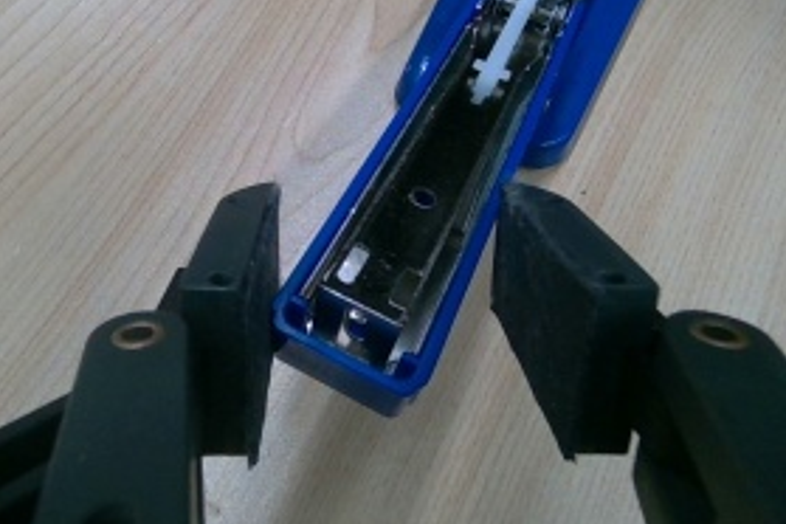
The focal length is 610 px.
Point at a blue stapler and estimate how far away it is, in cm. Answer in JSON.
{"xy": [508, 63], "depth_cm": 13.0}
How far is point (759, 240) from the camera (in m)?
0.155
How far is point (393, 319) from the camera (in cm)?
8.3
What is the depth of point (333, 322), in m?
0.086
